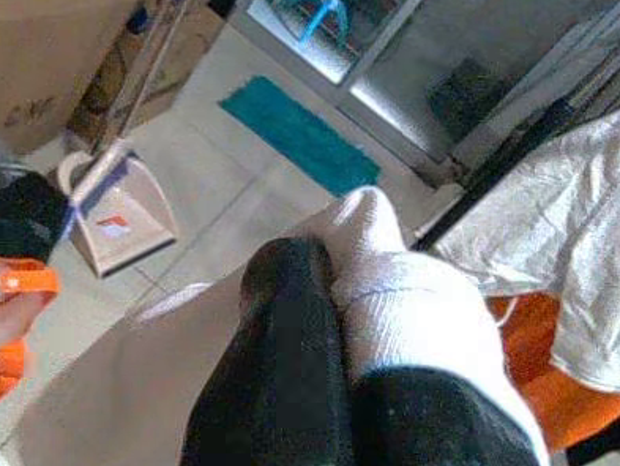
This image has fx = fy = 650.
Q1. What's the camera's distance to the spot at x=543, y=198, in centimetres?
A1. 108 centimetres

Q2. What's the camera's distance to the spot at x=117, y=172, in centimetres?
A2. 129 centimetres

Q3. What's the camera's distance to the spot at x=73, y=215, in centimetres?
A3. 116 centimetres

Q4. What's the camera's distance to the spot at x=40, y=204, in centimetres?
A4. 106 centimetres

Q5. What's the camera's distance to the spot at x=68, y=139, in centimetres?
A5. 131 centimetres

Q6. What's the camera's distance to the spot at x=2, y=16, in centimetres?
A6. 84 centimetres

